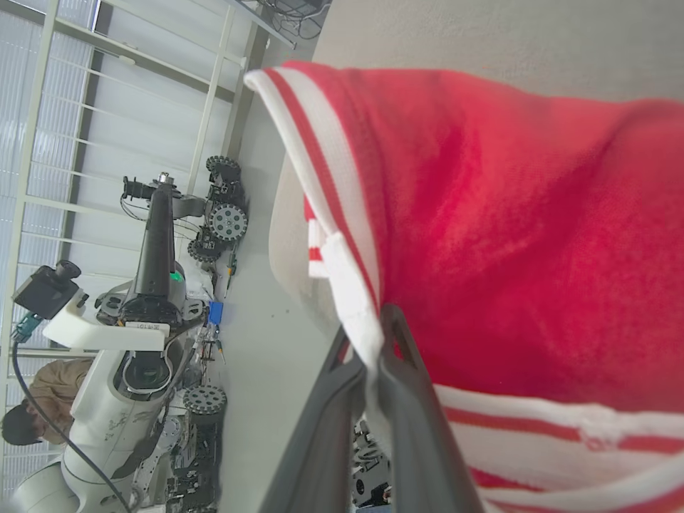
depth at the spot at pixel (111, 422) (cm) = 32
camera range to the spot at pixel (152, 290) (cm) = 29
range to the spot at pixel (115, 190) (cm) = 216
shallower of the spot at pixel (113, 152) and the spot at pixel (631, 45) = spot at pixel (631, 45)
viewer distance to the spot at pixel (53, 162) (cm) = 202
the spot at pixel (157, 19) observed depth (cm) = 201
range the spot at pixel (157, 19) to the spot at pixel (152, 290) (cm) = 238
